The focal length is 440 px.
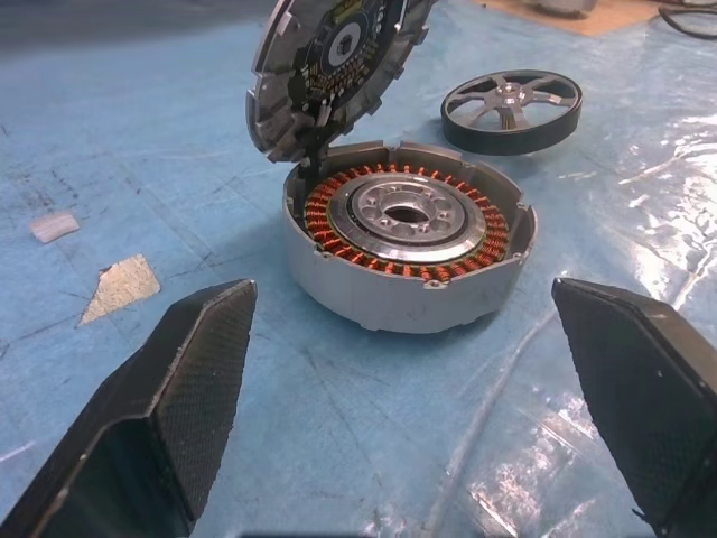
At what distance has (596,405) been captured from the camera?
3.44 inches

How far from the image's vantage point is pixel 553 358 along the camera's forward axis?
0.156m

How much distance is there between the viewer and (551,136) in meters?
0.251

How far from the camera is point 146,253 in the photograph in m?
0.178

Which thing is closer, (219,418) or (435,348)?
(219,418)

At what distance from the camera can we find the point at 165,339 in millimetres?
71

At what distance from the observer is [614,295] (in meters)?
0.084

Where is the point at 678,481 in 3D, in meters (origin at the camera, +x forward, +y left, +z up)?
(0.066, -0.048, -0.032)

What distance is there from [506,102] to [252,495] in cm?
24.8

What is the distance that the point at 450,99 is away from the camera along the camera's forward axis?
29.0 centimetres

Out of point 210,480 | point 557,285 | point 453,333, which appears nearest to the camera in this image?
point 210,480

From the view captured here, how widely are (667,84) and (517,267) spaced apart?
0.400m

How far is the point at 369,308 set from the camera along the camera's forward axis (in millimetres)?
139

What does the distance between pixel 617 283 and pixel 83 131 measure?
28.7 centimetres

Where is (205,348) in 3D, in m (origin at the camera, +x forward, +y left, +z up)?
(0.076, 0.026, -0.013)

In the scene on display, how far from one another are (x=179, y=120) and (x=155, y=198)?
87mm

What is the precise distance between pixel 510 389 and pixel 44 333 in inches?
6.08

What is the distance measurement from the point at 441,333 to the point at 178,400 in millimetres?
110

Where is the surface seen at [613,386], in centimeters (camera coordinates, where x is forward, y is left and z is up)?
(8.1, -4.7, -2.1)

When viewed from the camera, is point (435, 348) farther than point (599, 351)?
Yes

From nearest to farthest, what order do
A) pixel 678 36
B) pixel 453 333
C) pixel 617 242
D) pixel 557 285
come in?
pixel 557 285, pixel 453 333, pixel 617 242, pixel 678 36

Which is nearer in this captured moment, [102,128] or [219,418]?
[219,418]

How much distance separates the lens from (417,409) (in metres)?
0.135
